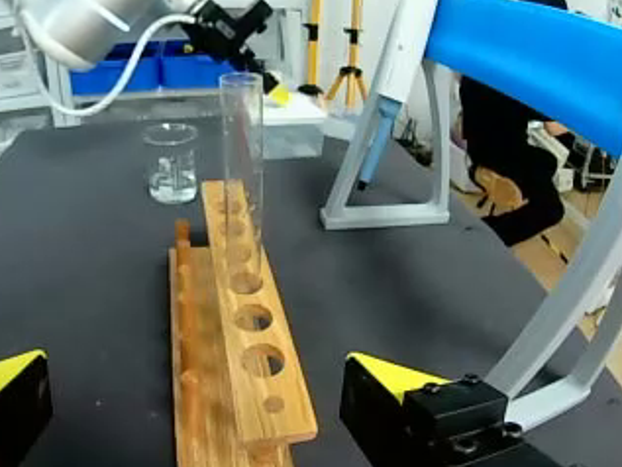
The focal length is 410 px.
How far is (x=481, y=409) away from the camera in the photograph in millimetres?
74

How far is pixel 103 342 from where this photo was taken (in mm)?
289

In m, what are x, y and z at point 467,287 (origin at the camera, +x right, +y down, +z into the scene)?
(0.164, 0.055, 0.404)

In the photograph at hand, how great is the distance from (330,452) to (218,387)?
88mm

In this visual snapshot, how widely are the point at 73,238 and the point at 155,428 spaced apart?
255 millimetres

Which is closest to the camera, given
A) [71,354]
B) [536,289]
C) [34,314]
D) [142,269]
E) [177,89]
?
[71,354]

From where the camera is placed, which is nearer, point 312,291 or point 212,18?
point 312,291

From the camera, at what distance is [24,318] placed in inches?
11.35

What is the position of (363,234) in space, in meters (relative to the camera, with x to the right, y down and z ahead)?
(0.060, 0.001, 0.466)

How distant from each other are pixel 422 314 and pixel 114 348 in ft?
0.87

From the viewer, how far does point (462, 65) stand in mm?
289

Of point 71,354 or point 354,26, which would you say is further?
point 354,26

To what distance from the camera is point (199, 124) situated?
0.71 m

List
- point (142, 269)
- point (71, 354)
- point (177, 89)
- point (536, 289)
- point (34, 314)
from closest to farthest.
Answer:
point (71, 354) < point (34, 314) < point (142, 269) < point (536, 289) < point (177, 89)

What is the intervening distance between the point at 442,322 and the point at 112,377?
27.9 cm

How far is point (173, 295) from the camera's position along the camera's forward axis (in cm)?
33.4

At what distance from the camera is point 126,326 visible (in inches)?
12.13

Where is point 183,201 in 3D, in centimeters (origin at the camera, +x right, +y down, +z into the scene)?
(-15.2, -3.9, 47.9)

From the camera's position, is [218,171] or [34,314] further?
[218,171]

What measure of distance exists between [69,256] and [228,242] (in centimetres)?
24.2

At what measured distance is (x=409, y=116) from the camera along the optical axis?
2752mm

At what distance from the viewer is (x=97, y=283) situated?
34.3cm

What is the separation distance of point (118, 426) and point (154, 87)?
1.76 m
